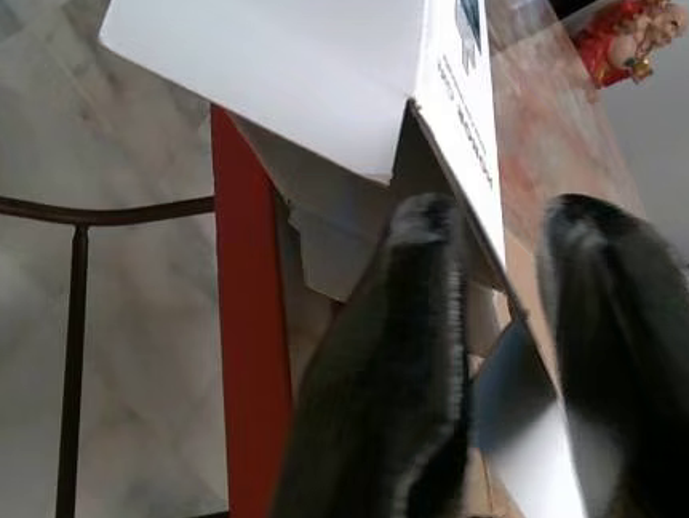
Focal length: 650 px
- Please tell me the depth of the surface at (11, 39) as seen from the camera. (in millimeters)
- 1025 mm
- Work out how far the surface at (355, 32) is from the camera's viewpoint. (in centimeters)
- 11.3 cm
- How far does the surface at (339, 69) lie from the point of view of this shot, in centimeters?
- 10.3 cm
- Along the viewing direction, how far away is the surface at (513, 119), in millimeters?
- 312 mm
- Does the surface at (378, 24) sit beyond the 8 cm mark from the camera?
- yep
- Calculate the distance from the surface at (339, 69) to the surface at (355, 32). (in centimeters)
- 1.4 cm
